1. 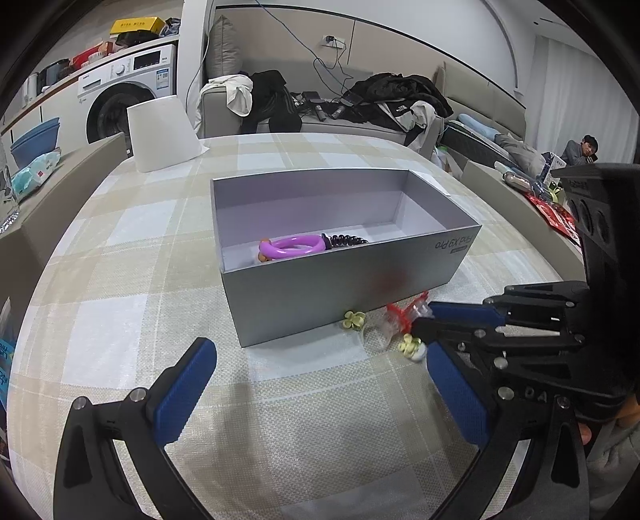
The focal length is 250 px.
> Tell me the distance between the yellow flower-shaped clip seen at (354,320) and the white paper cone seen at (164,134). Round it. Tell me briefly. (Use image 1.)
Close to 39 centimeters.
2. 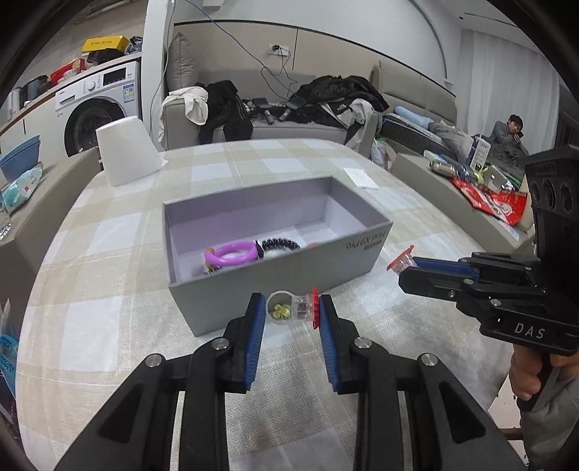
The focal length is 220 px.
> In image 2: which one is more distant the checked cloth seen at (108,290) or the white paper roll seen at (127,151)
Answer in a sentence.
That would be the white paper roll.
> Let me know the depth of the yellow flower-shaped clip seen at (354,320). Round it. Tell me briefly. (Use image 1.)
Roughly 15 centimeters.
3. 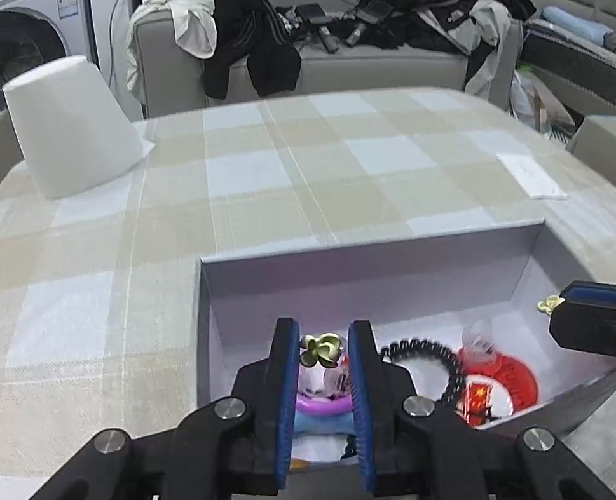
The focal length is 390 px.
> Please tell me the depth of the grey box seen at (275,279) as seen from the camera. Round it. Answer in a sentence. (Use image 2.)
It's roughly 15 centimeters from the lens.
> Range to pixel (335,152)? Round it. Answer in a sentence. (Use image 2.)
That's 53 centimeters.
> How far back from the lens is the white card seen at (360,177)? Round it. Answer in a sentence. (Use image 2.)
The depth is 41 centimeters.
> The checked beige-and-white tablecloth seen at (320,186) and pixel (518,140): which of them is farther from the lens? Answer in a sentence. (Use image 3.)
Pixel (518,140) is further away.
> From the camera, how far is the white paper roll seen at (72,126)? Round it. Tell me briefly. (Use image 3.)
About 30 centimeters from the camera.
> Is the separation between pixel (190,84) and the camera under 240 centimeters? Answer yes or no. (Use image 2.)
yes
